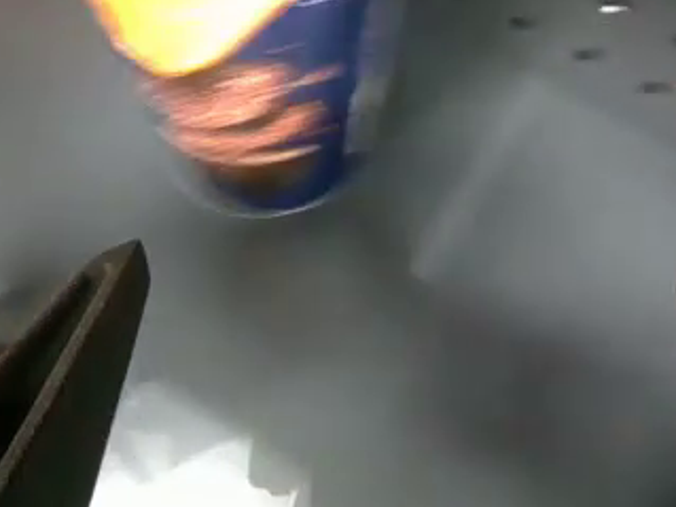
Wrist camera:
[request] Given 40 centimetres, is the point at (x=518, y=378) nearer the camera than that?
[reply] yes
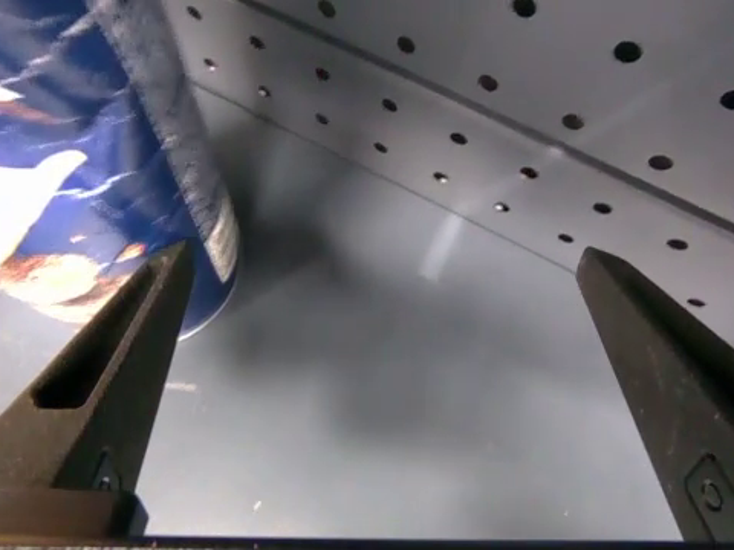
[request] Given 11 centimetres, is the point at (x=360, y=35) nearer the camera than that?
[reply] no
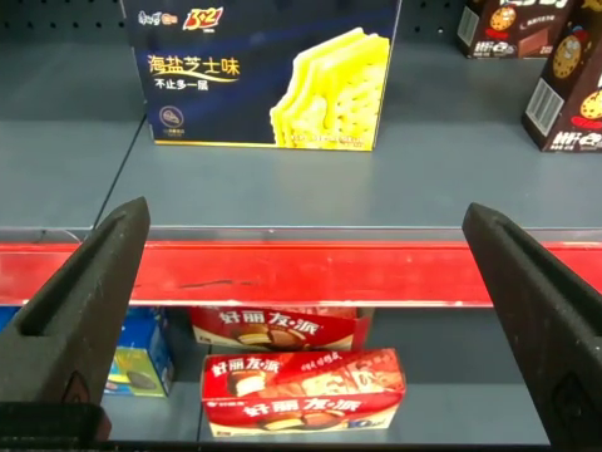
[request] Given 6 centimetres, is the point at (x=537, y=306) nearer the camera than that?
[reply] no
